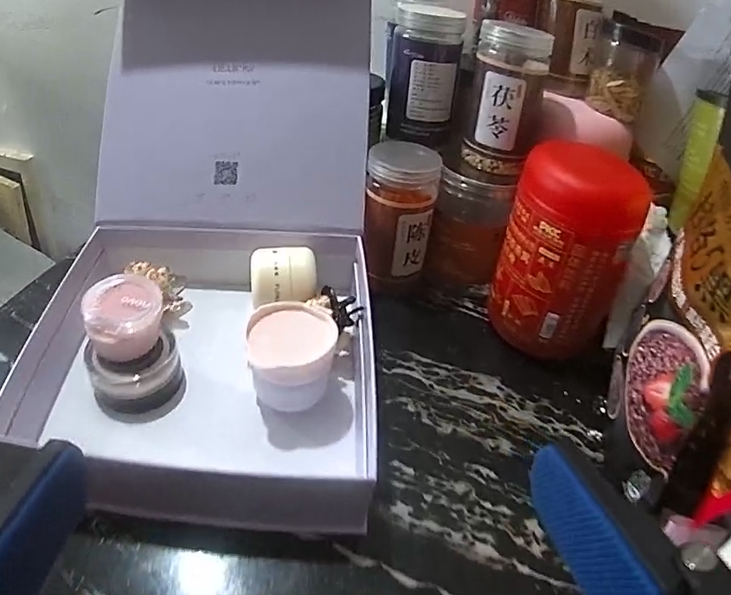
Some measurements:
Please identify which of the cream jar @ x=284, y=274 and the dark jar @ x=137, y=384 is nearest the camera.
The dark jar
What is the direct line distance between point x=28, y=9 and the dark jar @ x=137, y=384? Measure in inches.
Around 28.5 in
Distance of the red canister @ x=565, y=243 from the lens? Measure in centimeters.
Around 34.7 cm
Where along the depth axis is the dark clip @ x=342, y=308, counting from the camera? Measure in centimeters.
Around 36.9 cm
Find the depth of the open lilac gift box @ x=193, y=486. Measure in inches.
Around 10.0 in
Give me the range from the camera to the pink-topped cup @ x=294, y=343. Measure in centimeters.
Around 32.1 cm
